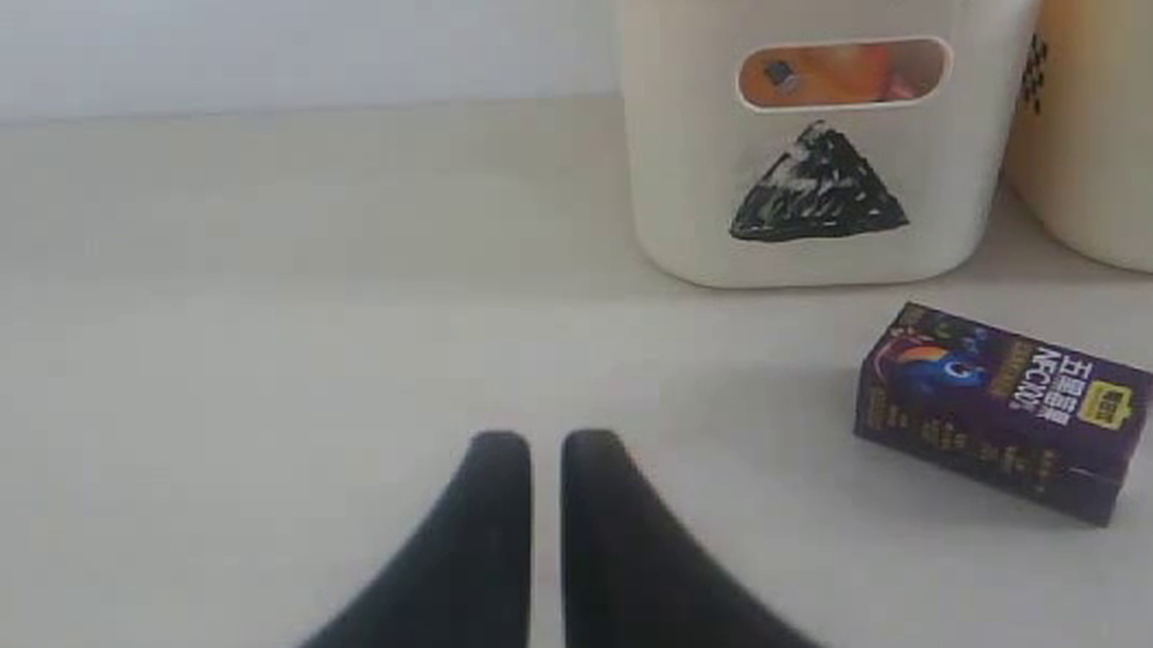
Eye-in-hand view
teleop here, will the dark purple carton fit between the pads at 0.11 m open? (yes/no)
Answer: yes
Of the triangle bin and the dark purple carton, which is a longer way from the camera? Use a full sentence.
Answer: Of the triangle bin and the dark purple carton, the one with the larger depth is the triangle bin.
